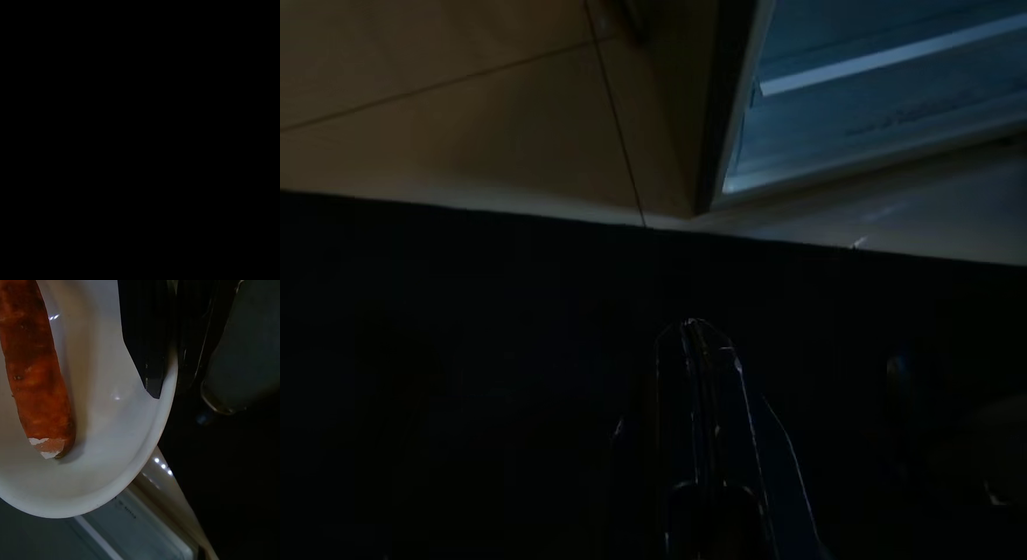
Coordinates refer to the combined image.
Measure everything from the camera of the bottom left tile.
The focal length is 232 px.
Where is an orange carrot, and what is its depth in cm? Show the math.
Pixel: (31, 367)
Edge pixels: (7, 373), (57, 359)
Size in the image = √((57 - 7)² + (373 - 359)²) = 52 px
True size ≈ 2.8 cm
Depth = focal length × true size / size in the image = 232 × 2.8 / 52 = 12.5 cm
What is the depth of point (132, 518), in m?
0.512
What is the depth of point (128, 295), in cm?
6.2
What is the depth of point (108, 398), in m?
0.140
